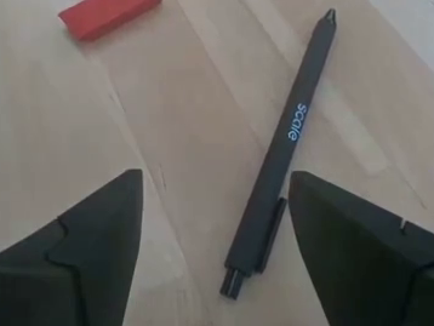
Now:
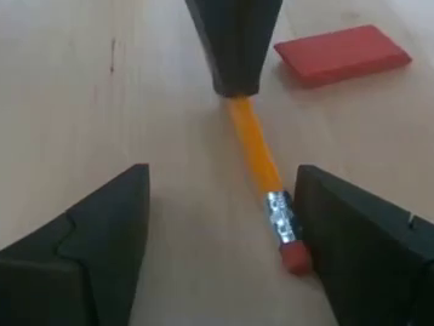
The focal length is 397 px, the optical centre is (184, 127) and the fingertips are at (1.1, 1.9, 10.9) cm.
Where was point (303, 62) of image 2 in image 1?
[80, 25]
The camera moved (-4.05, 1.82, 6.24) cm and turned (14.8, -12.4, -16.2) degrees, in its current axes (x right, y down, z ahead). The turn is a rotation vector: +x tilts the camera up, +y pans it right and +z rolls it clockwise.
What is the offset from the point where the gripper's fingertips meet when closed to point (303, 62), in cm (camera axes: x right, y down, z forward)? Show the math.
Match in image 1: (80, 25)
Lens distortion: small
With the camera's turn undone = (80, 25) rotated by (-14.8, 12.4, 16.2) degrees = (186, 119)
Parallax in x = 186 − 303 = -117 px
Pixels from centre = 186 − 184 = 2 px
Depth = (focal length × move right − pixels from centre × move ahead) / parallax = (397 × (-4.05) − 2 × 6.24) / (-117) = (-1607.85 − 12.48) / (-117) = -1620.33 / (-117) = 13.8 cm
Right of the camera = (x − centre x) × depth / focal length = (303 − 184) × 13.8 / 397 = 4.1 cm
Down from the camera = (y − centre y) × depth / focal length = (62 − 127) × 13.8 / 397 = -2.3 cm
Offset = (right, down, depth) − fingertips = (4.1, -2.3, 13.8) − (1.1, 1.9, 10.9) = (3.0, -4.2, 2.9) cm
Between the fingers? no
